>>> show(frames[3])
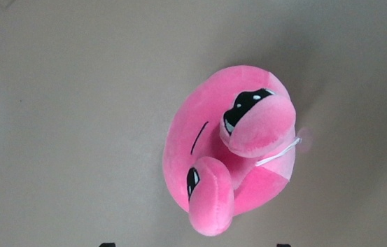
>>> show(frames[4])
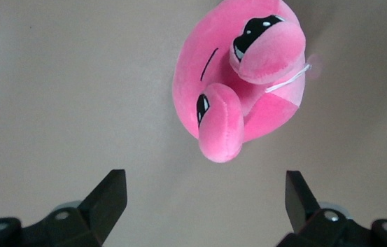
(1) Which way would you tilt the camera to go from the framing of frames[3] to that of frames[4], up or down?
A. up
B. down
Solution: B.
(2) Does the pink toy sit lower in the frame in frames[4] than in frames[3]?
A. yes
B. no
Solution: B.
